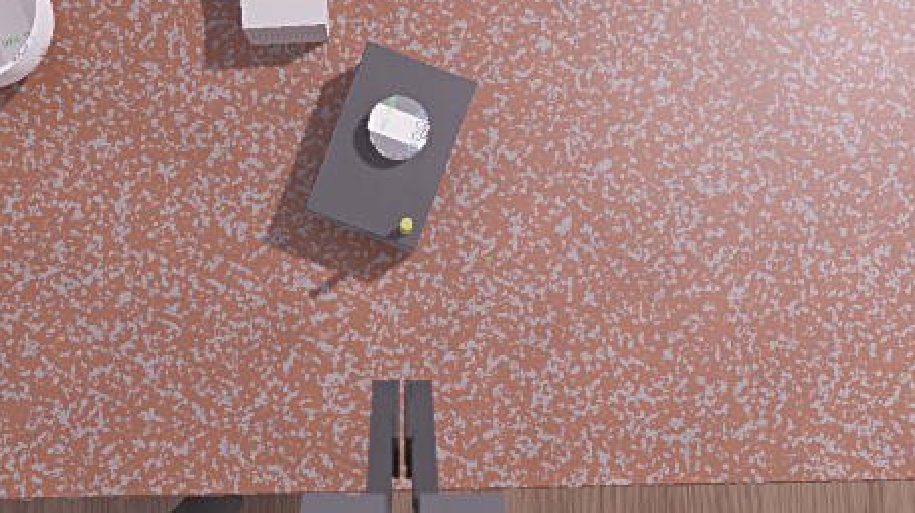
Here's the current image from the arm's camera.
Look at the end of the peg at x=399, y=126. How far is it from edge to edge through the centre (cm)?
Approx. 3.4 cm.

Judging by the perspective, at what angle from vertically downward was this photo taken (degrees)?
Approx. 7 degrees.

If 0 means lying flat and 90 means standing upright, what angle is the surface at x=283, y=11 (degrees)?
Approx. 0 degrees.

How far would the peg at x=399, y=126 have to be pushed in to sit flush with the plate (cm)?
Approx. 0.9 cm.

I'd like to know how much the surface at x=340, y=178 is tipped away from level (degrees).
Approx. 0 degrees.

